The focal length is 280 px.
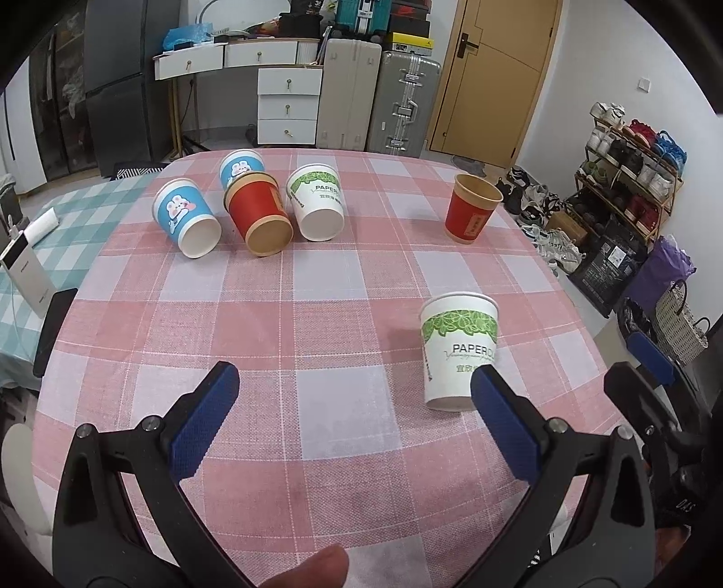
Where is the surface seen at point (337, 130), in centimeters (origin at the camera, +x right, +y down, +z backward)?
(-10.0, -91.8, -147.0)

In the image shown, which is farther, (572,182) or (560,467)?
(572,182)

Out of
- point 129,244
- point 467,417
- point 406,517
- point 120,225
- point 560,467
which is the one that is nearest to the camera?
point 560,467

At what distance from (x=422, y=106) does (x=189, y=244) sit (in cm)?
159.8

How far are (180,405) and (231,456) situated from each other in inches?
5.10

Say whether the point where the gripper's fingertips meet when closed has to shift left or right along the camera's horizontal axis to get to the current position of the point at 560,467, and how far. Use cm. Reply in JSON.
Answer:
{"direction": "right", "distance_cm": 5.4}

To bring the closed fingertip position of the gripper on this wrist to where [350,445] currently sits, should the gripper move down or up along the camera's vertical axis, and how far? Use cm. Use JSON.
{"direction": "down", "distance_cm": 8.8}

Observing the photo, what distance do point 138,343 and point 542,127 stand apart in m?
3.054

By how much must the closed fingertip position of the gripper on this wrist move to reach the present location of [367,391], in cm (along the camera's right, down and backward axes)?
(1.1, 5.4, -9.0)

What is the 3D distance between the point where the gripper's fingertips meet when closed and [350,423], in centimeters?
10.1

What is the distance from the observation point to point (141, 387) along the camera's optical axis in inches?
7.07

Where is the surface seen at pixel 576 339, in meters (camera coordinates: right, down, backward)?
(0.311, 0.076, -0.291)

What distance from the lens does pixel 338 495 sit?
15.8cm

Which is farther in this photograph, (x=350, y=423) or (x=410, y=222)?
(x=410, y=222)

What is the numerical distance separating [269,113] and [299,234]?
55.76 inches

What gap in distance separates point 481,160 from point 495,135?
0.300 metres

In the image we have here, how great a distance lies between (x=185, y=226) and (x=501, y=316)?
37.4 cm

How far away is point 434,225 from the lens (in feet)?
1.339

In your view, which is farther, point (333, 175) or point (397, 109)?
point (397, 109)

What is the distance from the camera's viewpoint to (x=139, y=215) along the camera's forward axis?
1.092 ft

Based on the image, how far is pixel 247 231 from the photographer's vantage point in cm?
27.5

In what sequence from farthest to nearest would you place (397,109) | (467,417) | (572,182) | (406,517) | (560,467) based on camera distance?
(572,182) > (397,109) > (467,417) > (406,517) > (560,467)

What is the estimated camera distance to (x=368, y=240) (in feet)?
1.169

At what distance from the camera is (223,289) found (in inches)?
10.57

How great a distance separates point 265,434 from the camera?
0.598ft

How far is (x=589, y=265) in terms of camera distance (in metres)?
1.075

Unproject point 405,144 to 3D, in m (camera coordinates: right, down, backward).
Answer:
(0.317, -0.865, -1.545)
